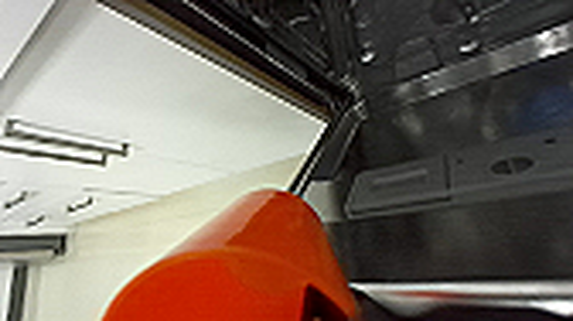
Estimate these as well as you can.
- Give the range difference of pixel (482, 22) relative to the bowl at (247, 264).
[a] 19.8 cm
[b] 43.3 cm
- b
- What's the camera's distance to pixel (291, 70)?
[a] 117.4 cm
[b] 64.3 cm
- b
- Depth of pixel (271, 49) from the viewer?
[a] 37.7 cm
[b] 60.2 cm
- b
